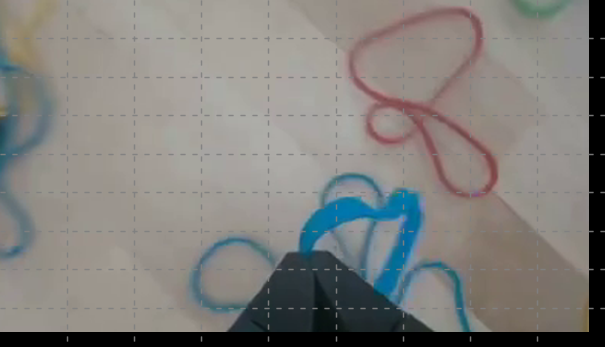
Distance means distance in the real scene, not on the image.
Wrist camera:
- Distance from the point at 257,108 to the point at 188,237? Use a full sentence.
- The distance separating the point at 188,237 and the point at 257,108 is roughly 7 cm.
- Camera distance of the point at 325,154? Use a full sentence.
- The distance from the camera to the point at 325,154 is 24 cm.
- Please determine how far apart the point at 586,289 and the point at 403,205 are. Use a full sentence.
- Between the point at 586,289 and the point at 403,205, the distance is 9 cm.
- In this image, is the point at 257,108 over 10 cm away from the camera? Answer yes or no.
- yes
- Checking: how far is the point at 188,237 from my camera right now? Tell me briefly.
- The point at 188,237 is at a depth of 23 cm.
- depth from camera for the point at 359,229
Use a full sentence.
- In this image, the depth of the point at 359,229 is roughly 23 cm.
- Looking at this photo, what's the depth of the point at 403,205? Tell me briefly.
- The camera depth at the point at 403,205 is 24 cm.
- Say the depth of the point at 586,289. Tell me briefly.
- The camera depth at the point at 586,289 is 24 cm.
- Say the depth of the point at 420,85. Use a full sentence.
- The range from the camera to the point at 420,85 is 25 cm.
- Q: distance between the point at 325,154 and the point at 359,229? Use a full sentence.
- A straight line from the point at 325,154 to the point at 359,229 would be 4 cm long.
